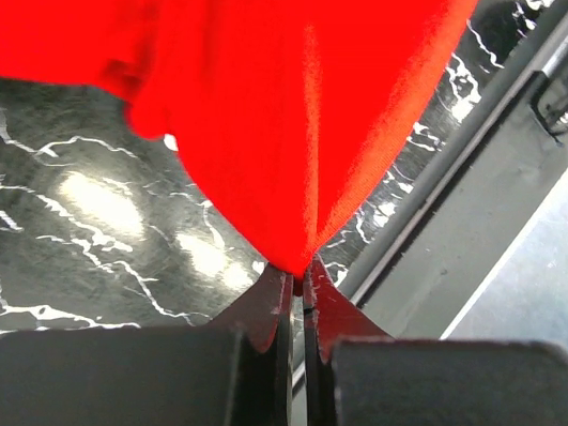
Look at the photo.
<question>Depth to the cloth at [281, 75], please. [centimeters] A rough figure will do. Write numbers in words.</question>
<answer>Sixteen centimetres</answer>
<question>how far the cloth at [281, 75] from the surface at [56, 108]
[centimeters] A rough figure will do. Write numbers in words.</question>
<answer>Eighteen centimetres</answer>
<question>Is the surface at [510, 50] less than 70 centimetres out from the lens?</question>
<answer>Yes</answer>
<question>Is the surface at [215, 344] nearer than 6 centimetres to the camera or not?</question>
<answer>Yes</answer>
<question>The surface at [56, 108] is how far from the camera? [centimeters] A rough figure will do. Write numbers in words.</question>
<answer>Twenty-seven centimetres</answer>
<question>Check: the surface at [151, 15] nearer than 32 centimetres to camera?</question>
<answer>Yes</answer>
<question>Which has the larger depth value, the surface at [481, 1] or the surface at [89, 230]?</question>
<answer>The surface at [481, 1]</answer>
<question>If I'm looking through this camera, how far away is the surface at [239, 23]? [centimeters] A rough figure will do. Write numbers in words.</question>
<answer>Eighteen centimetres</answer>
